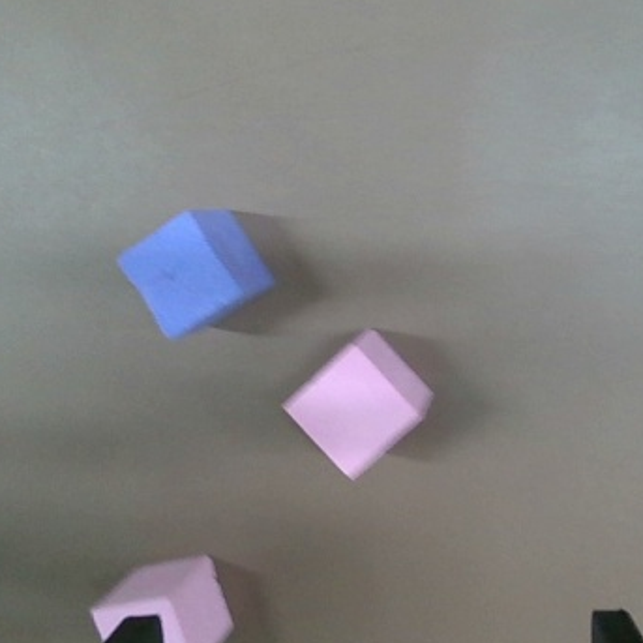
Which side of the light blue block at [195, 269] would I tap, right or left as seen in the image, to move it closer to the pink block at [368, 400]? left
If the picture were mirrored top-to-bottom, would the light blue block at [195, 269] then sit nearer the bottom edge than the pink block at [368, 400]? yes
If you traced a finger across the picture starting from its left side, would it hit the light blue block at [195, 269] after the pink block at [368, 400]? no
To crop the pink block at [368, 400] out of the photo while keeping the light blue block at [195, 269], which edge should you trim from: top or bottom? bottom
